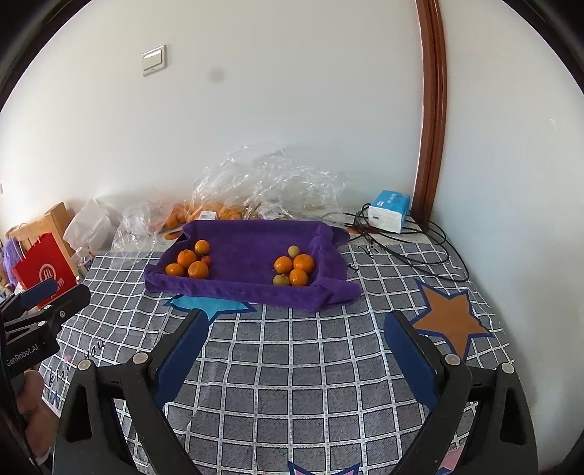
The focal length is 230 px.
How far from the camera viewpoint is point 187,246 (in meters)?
0.475

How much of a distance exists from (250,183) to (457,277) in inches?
22.24

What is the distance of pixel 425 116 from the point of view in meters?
0.491

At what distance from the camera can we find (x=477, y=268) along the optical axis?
41.1 cm

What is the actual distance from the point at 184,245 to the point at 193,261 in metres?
0.069

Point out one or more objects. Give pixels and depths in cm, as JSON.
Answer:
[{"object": "white-blue box", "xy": [389, 211], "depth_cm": 50.7}, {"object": "purple cloth tray", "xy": [241, 291], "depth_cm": 35.8}]

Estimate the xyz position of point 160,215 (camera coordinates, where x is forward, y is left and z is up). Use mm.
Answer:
(533, 373, 94)

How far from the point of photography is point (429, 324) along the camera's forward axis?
304mm

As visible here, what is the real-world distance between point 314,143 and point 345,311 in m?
0.452

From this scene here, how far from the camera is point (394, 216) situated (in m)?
0.503

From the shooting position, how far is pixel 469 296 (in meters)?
0.347

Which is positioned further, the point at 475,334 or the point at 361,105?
the point at 361,105

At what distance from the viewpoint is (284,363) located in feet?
0.916

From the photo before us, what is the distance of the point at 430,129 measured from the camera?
49.3 cm

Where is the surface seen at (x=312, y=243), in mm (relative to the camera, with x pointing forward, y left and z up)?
(472, -33, 13)

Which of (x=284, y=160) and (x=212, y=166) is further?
(x=284, y=160)

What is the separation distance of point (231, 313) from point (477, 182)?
0.593 m

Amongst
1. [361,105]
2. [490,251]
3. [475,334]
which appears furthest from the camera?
[361,105]
